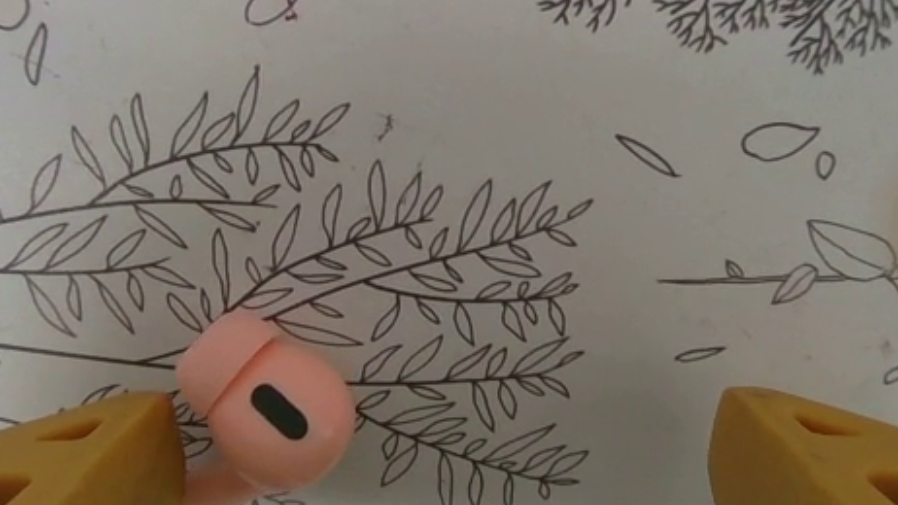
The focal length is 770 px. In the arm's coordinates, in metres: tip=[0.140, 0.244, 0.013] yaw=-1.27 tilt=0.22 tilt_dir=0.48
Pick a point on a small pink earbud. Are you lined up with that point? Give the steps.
Small pink earbud: at (275, 404)
Where the gripper would land: (449, 414)
Offset right in the picture ≈ -0.019 m
Offset up in the picture ≈ 0.006 m
Picture right, in the arm's axes = (cos(yaw), sin(yaw)) = (cos(-1.27), sin(-1.27)) = (0.296, -0.955)
Picture up, in the arm's axes = (-sin(yaw), cos(yaw)) = (0.955, 0.296)
Move = offset right × picture right + offset up × picture up = -0.019 × (0.296, -0.955) + 0.006 × (0.955, 0.296) = (0.000, 0.020) m
New position = tip + move = (0.140, 0.244) + (0.000, 0.020) = (0.140, 0.264) m
Length of the move = √(0.000² + 0.020²) = 0.02000 m
Lined up (within 0.02 m)? 0.02000 ≥ 0.02, so no
